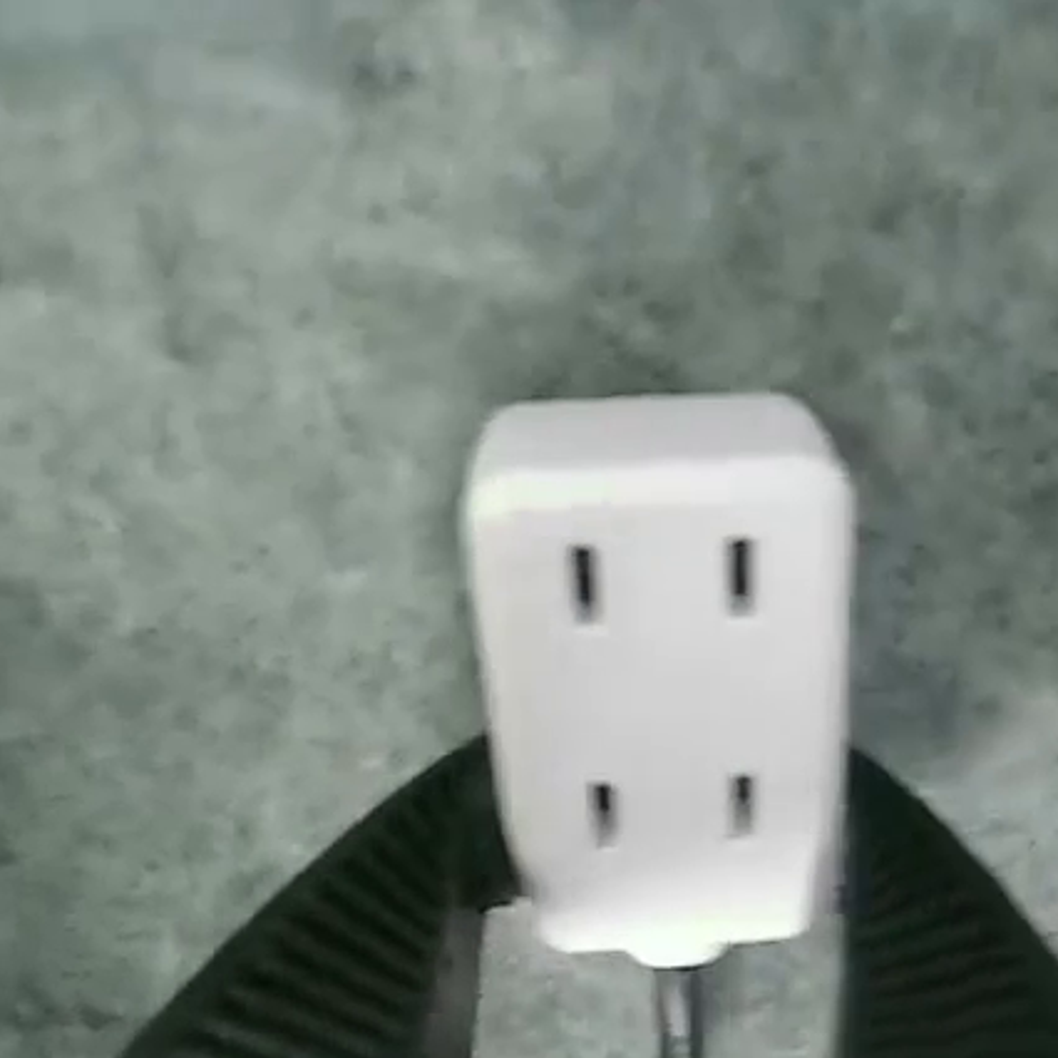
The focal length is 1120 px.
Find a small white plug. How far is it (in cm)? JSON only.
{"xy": [659, 545], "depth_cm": 8.8}
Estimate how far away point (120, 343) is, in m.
0.10
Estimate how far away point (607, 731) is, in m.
0.10
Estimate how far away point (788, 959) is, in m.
0.14
